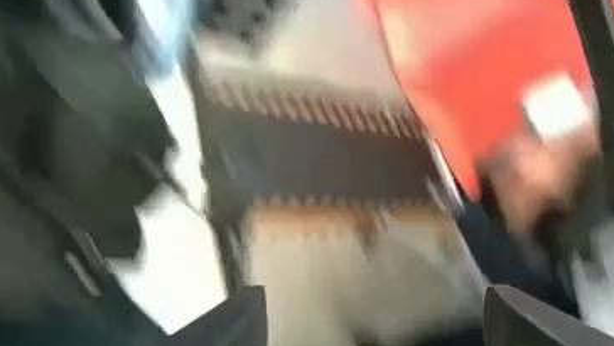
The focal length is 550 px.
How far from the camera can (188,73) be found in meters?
0.647

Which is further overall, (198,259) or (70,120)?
(198,259)

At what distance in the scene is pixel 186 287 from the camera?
1.605 ft

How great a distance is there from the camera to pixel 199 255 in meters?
0.517

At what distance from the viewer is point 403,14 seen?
301.8 cm

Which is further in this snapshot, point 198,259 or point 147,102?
point 198,259

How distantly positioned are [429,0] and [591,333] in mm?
3032

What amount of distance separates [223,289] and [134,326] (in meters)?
0.095

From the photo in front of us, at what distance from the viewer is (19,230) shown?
0.324 metres

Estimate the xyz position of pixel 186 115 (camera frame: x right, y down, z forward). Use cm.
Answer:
(-13.1, -6.1, 60.8)

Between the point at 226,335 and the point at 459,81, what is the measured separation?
113.37 inches

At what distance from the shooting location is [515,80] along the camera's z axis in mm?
2606

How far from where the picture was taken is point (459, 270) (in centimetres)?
220.1

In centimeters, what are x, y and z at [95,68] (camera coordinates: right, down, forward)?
(-10.1, -5.0, 26.9)

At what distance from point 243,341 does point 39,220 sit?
0.919 ft

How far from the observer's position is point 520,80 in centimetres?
258.6

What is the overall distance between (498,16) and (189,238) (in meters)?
2.489

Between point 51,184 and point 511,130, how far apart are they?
2.588 metres

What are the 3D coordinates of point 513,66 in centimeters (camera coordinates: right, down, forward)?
(98.2, -50.1, 260.1)

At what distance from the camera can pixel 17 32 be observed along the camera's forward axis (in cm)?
26.4
